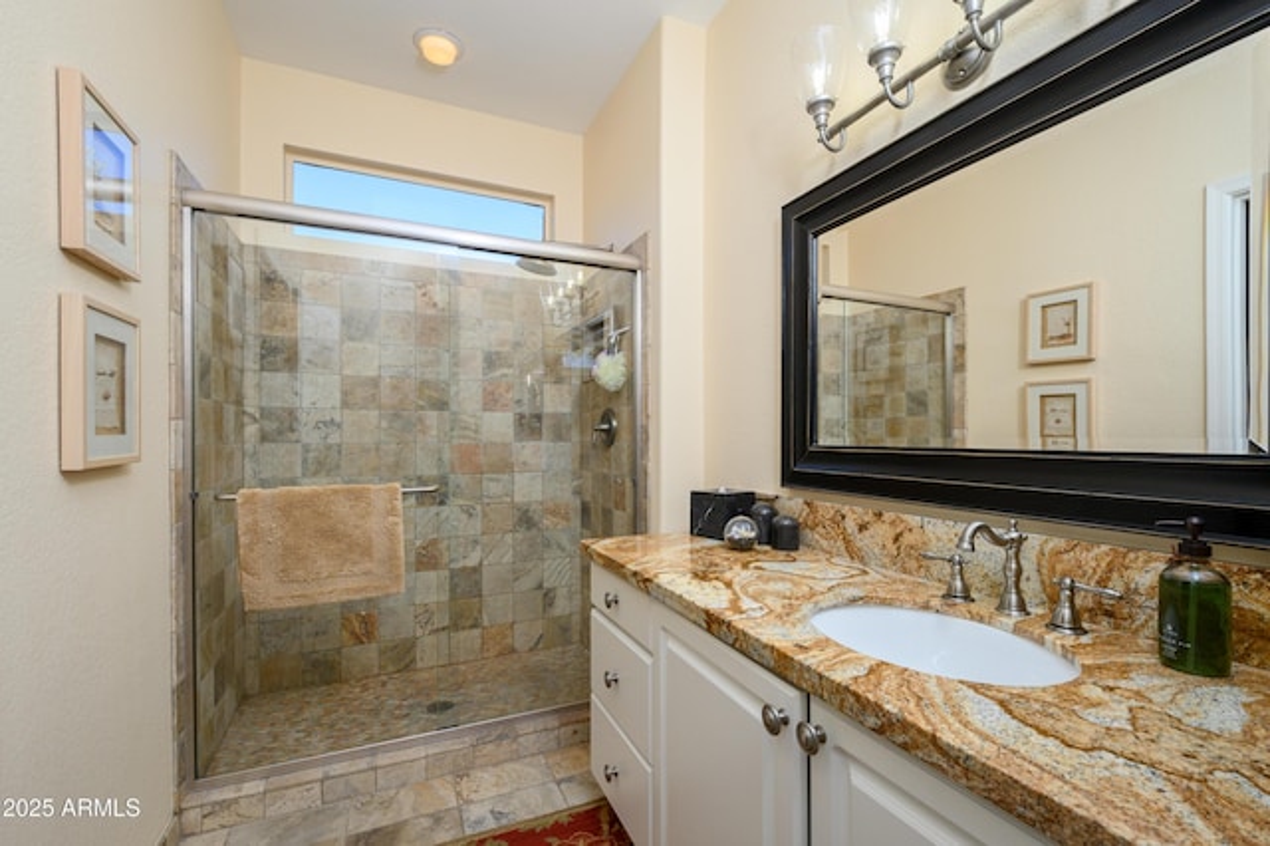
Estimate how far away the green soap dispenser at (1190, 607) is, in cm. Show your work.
Endpoints: (1195, 516), (1194, 676)
Actual span ≈ 20.2 cm
Span in the image = √((1195 − 1194)² + (676 − 516)²) = 160 px
Focal length ≈ 540 px
Depth = focal length × actual span / span in the image = 540 × 20.2 / 160 = 68.2 cm
